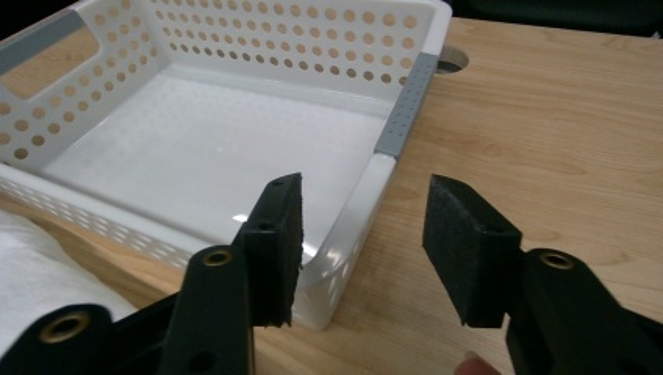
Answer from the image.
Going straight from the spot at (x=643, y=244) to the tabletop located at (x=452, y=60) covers 21.2 centimetres.
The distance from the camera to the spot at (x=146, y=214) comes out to 23.7 centimetres.
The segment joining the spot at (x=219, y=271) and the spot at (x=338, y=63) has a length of 24.2 centimetres.
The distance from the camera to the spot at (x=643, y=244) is 18.8 centimetres.
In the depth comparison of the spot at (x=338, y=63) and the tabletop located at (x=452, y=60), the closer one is the spot at (x=338, y=63).
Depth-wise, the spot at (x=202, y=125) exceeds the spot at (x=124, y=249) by 7.3 centimetres.
